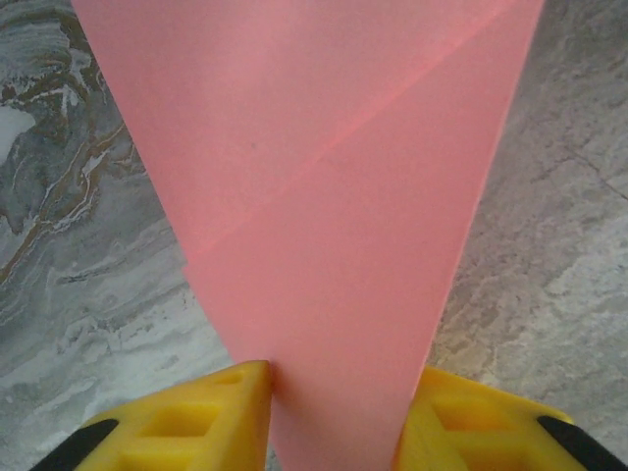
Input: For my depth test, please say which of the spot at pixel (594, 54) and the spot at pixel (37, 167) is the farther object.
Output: The spot at pixel (37, 167)
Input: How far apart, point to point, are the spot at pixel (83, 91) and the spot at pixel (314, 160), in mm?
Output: About 81 mm
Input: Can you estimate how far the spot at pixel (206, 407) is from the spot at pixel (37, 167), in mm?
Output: About 103 mm
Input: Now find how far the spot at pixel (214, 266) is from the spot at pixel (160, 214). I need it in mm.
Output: About 24 mm
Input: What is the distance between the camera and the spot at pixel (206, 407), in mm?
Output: About 71 mm
